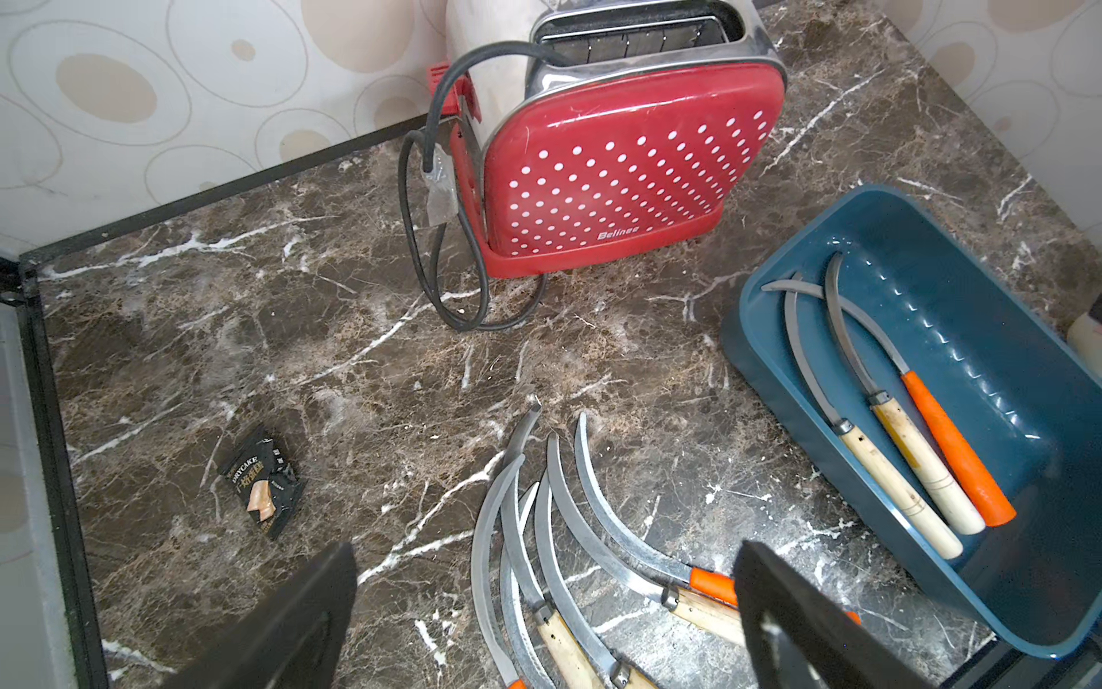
<question>If a laser pointer's dot moved from the orange handle at pixel (x=985, y=494) to the small black snack packet at pixel (x=258, y=472) on a screen displaying this picture, would it travel left or right?</question>
<answer>Left</answer>
<question>Using column numbers that increase to the right, is the column of the orange handle at pixel (x=985, y=494) the bigger number compared with the small black snack packet at pixel (x=258, y=472)?</question>
<answer>Yes</answer>
